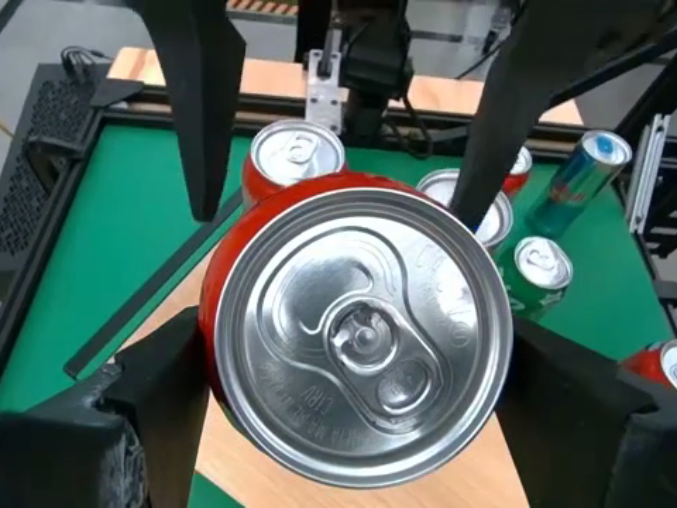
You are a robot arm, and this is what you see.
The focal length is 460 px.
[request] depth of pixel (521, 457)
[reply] 9.1 cm from the camera.
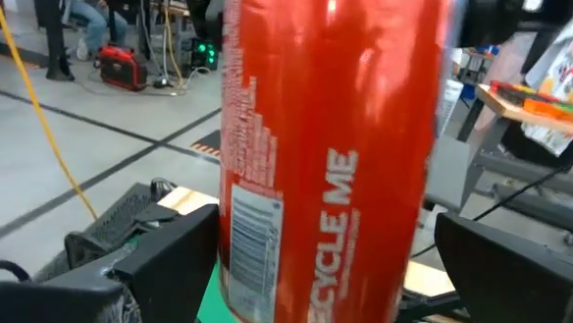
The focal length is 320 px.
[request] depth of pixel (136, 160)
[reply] 238.5 cm from the camera.
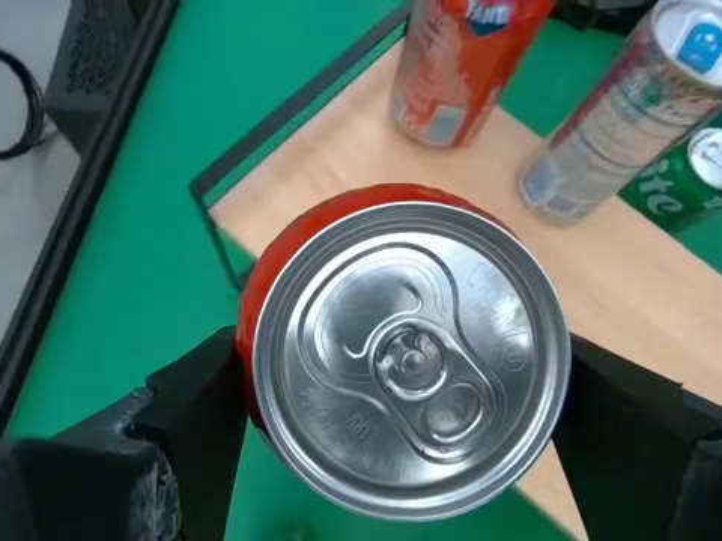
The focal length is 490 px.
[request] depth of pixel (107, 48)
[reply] 81.2 cm from the camera.
